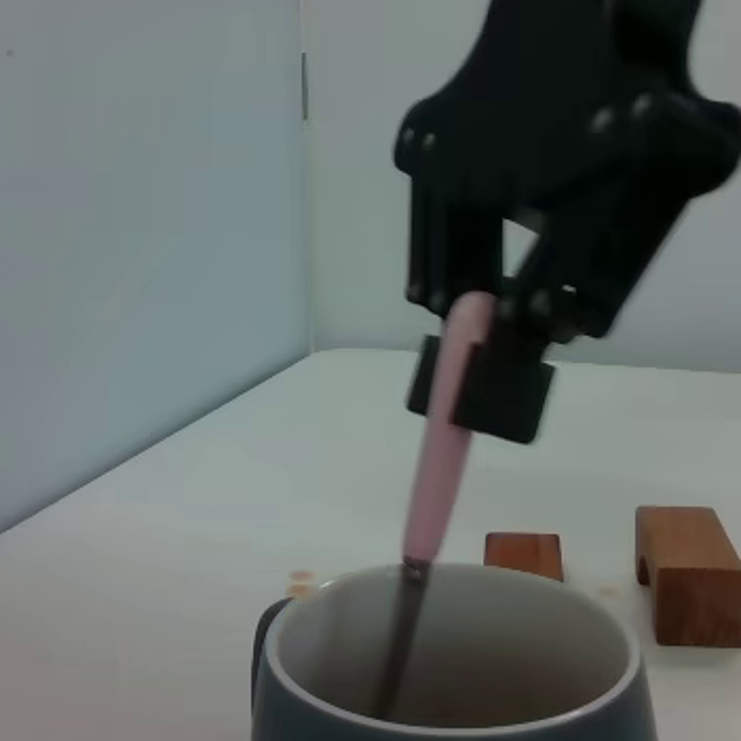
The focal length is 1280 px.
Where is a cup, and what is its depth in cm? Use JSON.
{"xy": [518, 735], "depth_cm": 23.7}
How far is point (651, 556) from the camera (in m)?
0.471
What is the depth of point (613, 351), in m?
0.861
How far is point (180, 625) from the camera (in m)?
0.492
